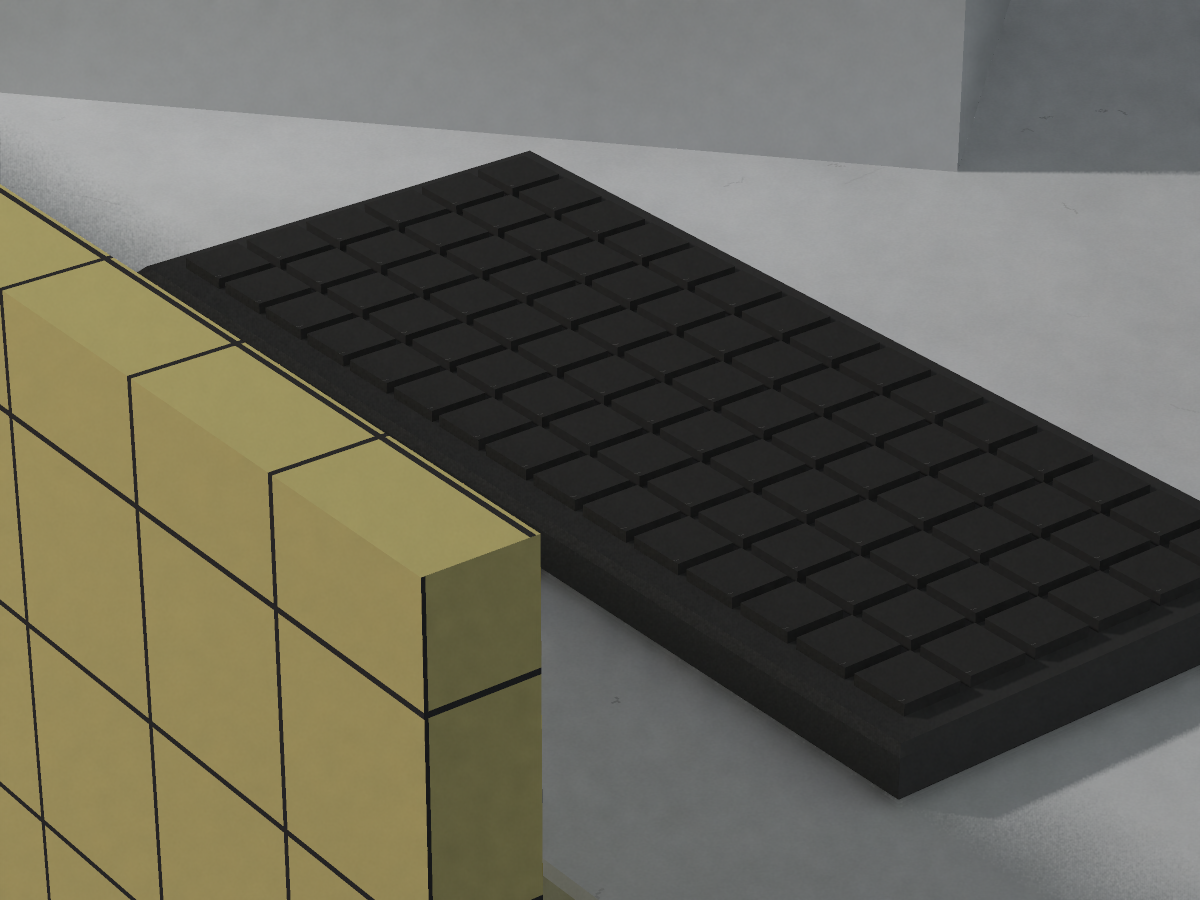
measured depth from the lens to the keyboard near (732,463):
89.6 cm
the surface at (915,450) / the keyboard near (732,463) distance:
4.4 cm
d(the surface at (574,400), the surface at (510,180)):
13.4 cm
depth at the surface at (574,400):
92.5 cm
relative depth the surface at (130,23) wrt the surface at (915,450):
22.1 cm
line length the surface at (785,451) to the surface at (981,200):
19.2 cm
